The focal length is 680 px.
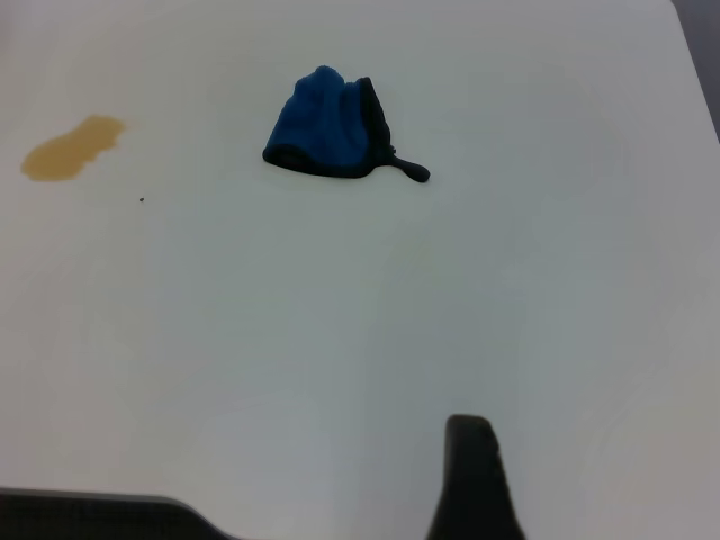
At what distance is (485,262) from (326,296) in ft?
0.443

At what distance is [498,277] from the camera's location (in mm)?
559

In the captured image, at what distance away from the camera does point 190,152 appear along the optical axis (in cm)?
62.0

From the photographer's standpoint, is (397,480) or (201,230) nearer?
(397,480)

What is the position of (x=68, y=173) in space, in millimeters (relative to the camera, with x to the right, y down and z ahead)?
(-249, -89, 601)

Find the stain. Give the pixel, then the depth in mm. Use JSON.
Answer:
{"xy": [72, 147], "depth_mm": 617}

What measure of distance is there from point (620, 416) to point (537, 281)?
0.122 metres

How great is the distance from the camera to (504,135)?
644 mm

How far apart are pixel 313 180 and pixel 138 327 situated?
19.7 centimetres

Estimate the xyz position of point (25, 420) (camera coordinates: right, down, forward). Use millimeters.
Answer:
(-230, 101, 483)

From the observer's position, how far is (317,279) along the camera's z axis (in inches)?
21.74

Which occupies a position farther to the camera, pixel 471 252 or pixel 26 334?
pixel 471 252

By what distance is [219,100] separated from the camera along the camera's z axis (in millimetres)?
656

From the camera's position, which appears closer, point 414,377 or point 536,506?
point 536,506

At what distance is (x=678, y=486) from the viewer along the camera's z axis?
0.472 metres

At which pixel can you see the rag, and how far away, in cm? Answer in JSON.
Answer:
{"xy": [326, 137], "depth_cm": 61.6}

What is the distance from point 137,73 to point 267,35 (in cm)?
13.6

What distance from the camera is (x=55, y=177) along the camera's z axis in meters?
0.599

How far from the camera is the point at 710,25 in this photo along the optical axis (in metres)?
0.785
